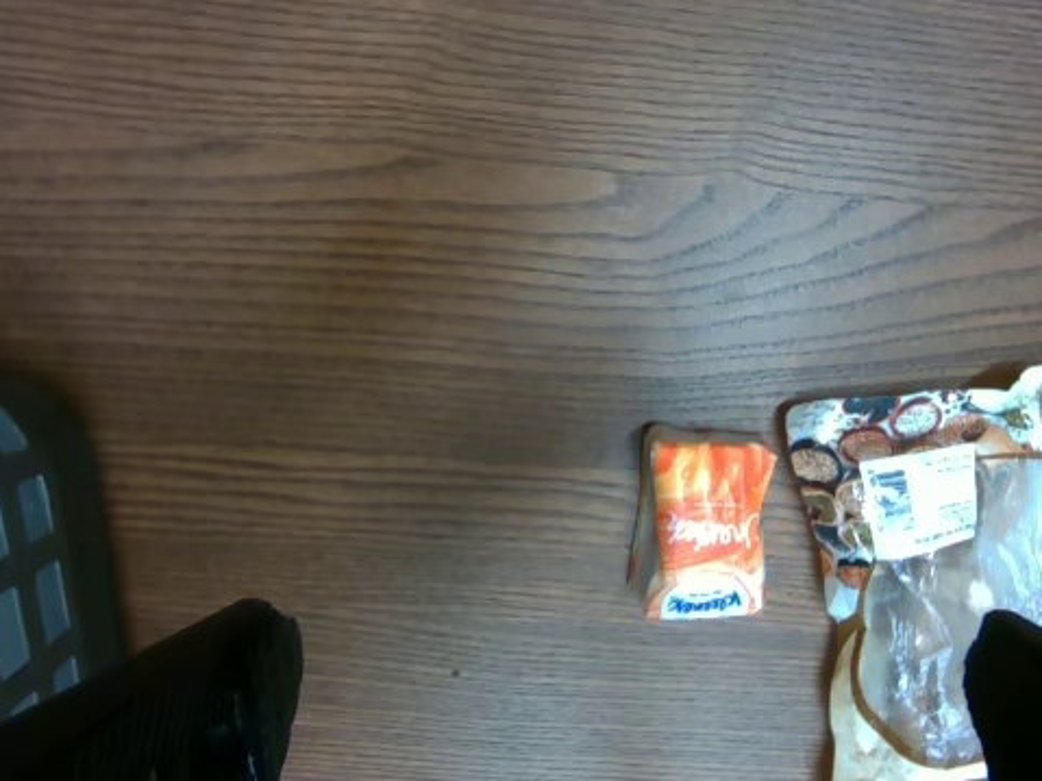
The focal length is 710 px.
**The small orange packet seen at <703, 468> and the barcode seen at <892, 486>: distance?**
Approximately 7.9 cm.

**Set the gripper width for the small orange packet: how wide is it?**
The small orange packet: about 5.3 cm.

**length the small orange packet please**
close to 7.5 cm

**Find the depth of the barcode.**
The barcode sits about 28.5 cm away.

